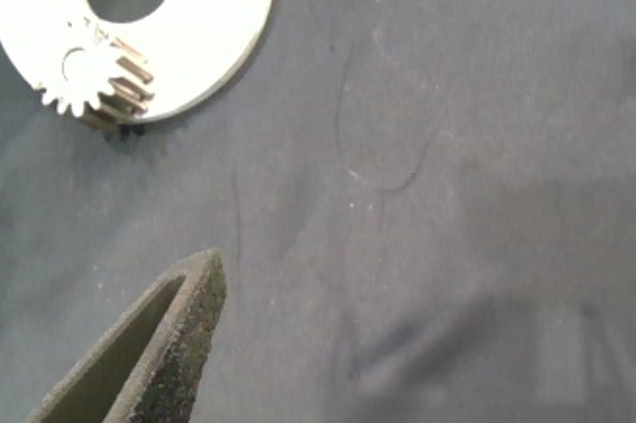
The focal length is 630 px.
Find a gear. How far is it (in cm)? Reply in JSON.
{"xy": [95, 82], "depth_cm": 27.7}
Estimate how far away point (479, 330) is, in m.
0.27
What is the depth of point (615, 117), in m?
0.27
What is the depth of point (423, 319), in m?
0.28
